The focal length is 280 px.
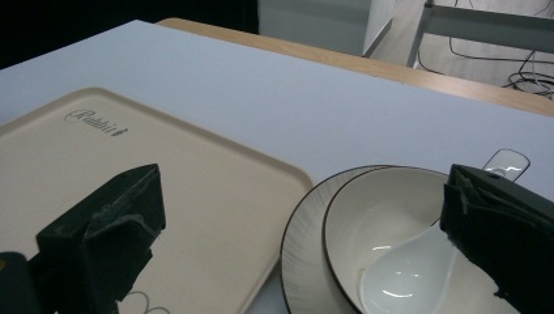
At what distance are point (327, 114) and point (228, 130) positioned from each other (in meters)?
0.13

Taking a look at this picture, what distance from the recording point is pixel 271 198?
0.868 feet

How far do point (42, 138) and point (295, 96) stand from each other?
0.32m

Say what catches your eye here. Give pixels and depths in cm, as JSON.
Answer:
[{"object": "bowl", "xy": [384, 229], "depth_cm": 21.0}]

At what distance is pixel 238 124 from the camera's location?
35.1 cm

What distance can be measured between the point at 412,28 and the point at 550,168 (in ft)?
7.05

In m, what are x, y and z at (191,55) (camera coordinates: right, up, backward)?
(-0.148, 0.179, -0.496)

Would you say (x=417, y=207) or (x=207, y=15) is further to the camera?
(x=207, y=15)

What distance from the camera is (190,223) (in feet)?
0.81

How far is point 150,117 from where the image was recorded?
1.184 ft

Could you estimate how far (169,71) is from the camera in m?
0.46

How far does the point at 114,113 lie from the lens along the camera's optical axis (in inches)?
14.62

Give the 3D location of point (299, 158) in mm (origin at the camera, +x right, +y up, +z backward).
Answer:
(26, -1, -304)

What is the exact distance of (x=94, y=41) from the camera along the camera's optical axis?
1.801 ft

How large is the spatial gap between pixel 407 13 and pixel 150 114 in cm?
253.3

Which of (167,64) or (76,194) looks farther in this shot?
(167,64)

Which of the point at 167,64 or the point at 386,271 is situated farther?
the point at 167,64

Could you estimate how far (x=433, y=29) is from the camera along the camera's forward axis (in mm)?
1405
